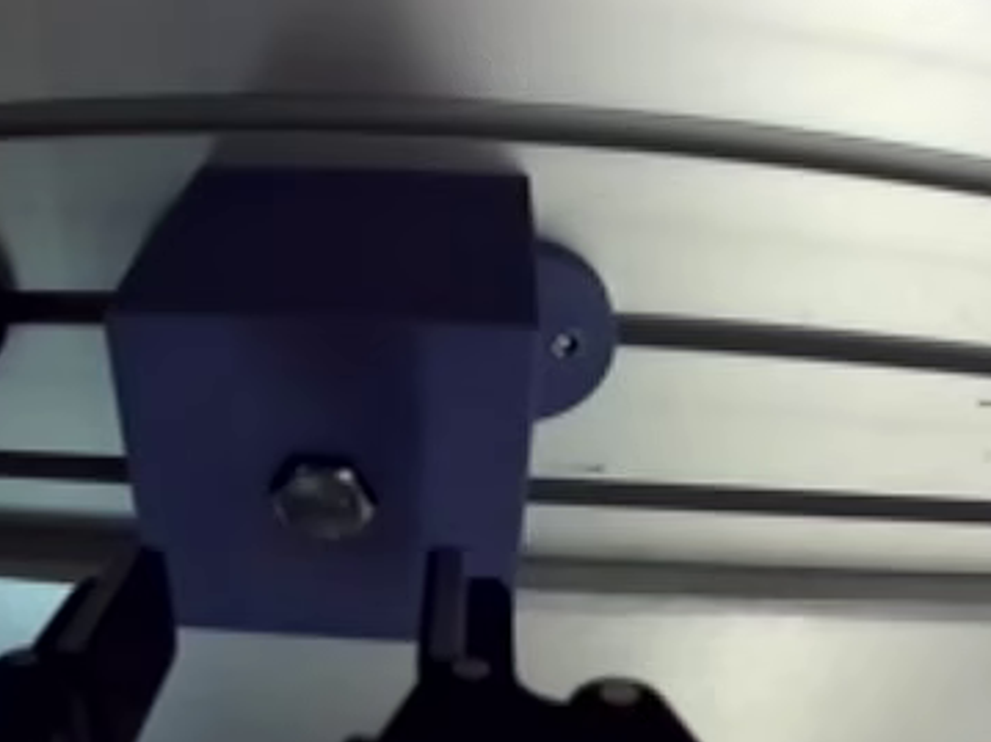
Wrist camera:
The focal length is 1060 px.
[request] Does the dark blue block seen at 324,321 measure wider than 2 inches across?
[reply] yes
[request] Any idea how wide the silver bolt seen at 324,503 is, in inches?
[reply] approximately 0.7 inches
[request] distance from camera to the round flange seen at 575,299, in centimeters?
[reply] approximately 23.6 centimeters
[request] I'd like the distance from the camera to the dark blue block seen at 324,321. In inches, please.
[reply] approximately 6.8 inches
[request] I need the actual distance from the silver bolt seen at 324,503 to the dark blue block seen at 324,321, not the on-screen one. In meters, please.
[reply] approximately 0.036 meters
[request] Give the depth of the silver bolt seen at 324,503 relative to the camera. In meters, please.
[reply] approximately 0.192 meters
